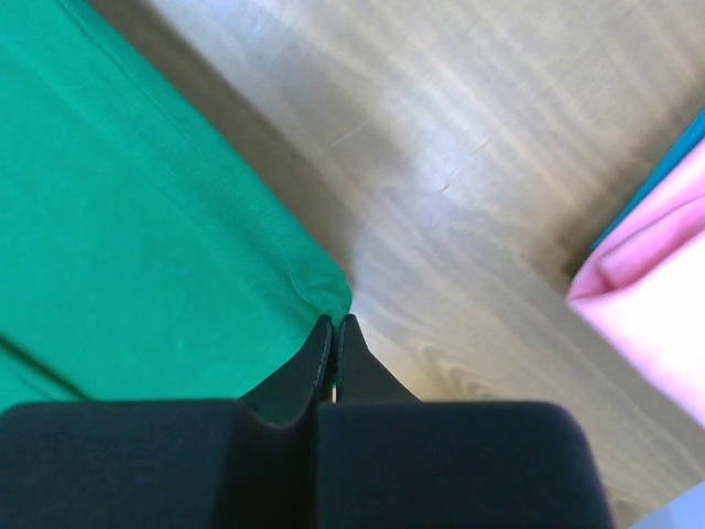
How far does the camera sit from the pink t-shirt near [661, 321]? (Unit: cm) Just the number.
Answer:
19.1
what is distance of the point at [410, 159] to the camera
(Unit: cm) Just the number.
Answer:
21.9
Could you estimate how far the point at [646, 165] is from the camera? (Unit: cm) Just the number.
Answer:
22.2
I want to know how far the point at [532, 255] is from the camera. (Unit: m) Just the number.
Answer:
0.239
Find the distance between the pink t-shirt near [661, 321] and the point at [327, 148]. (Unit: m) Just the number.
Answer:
0.173
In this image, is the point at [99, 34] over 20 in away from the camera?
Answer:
No.
